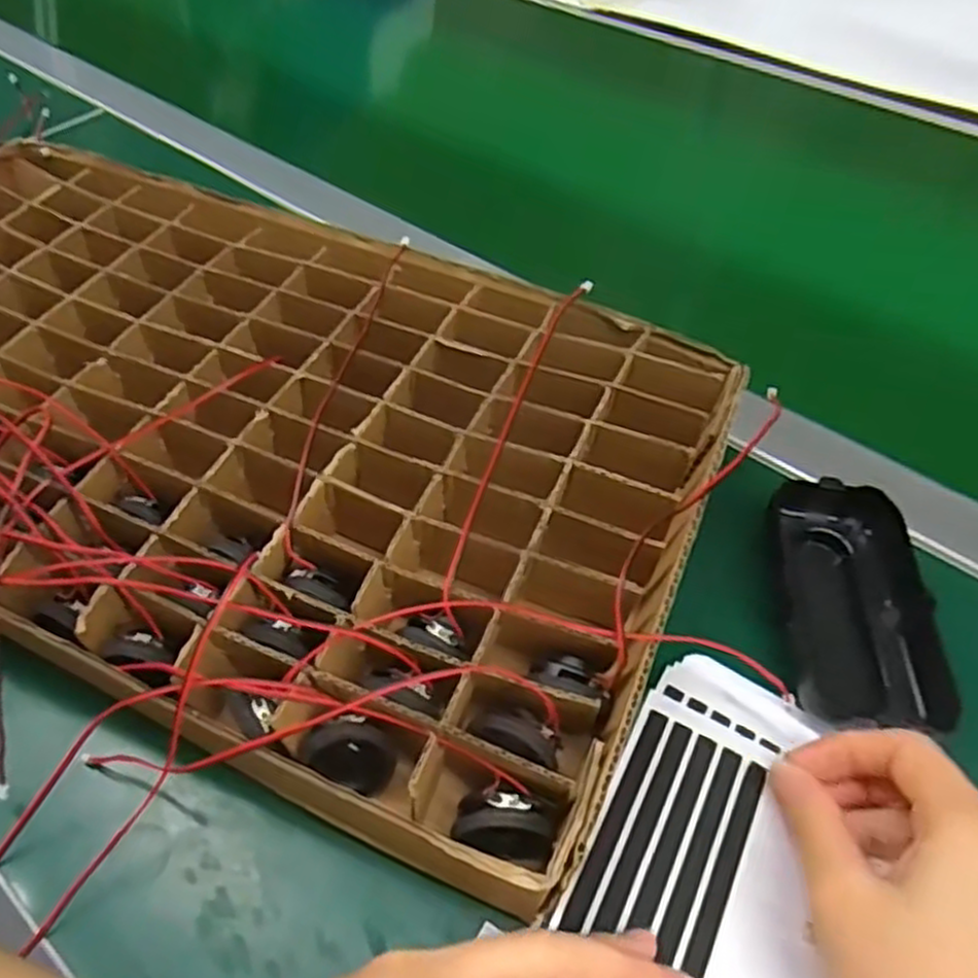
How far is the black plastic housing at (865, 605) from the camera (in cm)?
30.4
